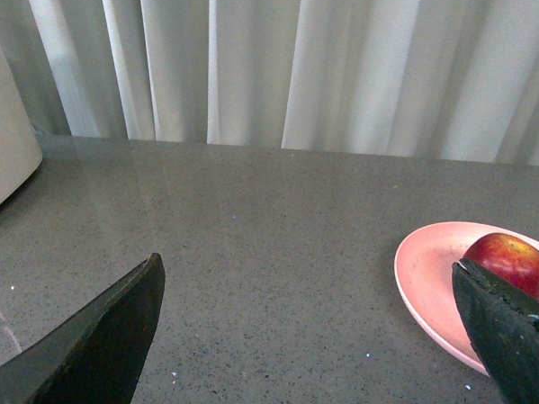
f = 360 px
axial distance tip to the apple ... 20.1 centimeters
the apple L-R distance from jaws ... Right: 22.5 centimeters
